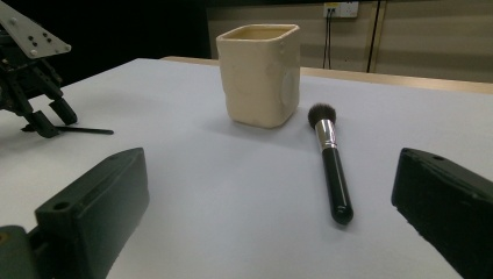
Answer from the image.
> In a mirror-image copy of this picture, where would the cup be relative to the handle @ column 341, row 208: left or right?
right
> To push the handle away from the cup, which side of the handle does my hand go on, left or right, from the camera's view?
left
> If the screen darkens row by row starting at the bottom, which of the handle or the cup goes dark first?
the handle
